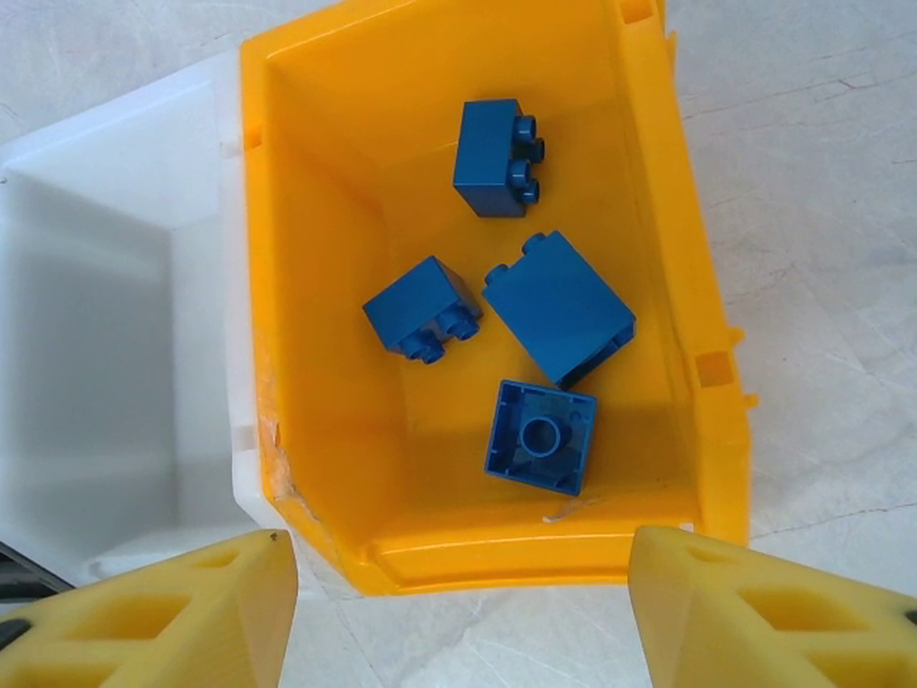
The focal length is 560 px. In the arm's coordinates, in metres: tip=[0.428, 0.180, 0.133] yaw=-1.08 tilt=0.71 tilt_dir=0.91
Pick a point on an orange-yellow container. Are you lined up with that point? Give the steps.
Orange-yellow container: at (374, 436)
Spot straight below the gripper: (545, 510)
Offset right in the image ≈ -0.061 m
Offset up in the image ≈ 0.022 m
Image right, in the arm's axes = (cos(yaw), sin(yaw)) = (cos(-1.08), sin(-1.08)) = (0.471, -0.882)
Image up, in the arm's axes = (-sin(yaw), cos(yaw)) = (0.882, 0.471)
Move = offset right × image right + offset up × image up = -0.061 × (0.471, -0.882) + 0.022 × (0.882, 0.471) = (-0.009, 0.064) m
Goal = tip + move = (0.428, 0.180) + (-0.009, 0.064) = (0.419, 0.244) m
Length of the move = √((-0.009)² + 0.064²) = 0.065 m
Lined up (within 0.02 m)? 0.065 ≥ 0.02, so no
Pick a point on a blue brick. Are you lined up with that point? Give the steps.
Blue brick: at (568, 318)
Spot straight below the gripper: (545, 510)
Offset right in the image ≈ 0.008 m
Offset up in the image ≈ 0.057 m
Image right, in the arm's axes = (cos(yaw), sin(yaw)) = (cos(-1.08), sin(-1.08)) = (0.471, -0.882)
Image up, in the arm's axes = (-sin(yaw), cos(yaw)) = (0.882, 0.471)
Move = offset right × image right + offset up × image up = 0.008 × (0.471, -0.882) + 0.057 × (0.882, 0.471) = (0.054, 0.020) m
Goal = tip + move = (0.428, 0.180) + (0.054, 0.020) = (0.482, 0.200) m
Length of the move = √(0.054² + 0.020²) = 0.058 m
Lined up (within 0.02 m)? 0.058 ≥ 0.02, so no
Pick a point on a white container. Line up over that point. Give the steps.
White container: at (129, 386)
Spot straight below the gripper: (545, 510)
Offset right in the image ≈ -0.183 m
Offset up in the image ≈ 0.046 m
Image right, in the arm's axes = (cos(yaw), sin(yaw)) = (cos(-1.08), sin(-1.08)) = (0.471, -0.882)
Image up, in the arm's axes = (-sin(yaw), cos(yaw)) = (0.882, 0.471)
Move = offset right × image right + offset up × image up = -0.183 × (0.471, -0.882) + 0.046 × (0.882, 0.471) = (-0.046, 0.183) m
Goal = tip + move = (0.428, 0.180) + (-0.046, 0.183) = (0.382, 0.363) m
Length of the move = √((-0.046)² + 0.183²) = 0.189 m
Lined up before the move (within 0.02 m)? 0.189 ≥ 0.02, so no
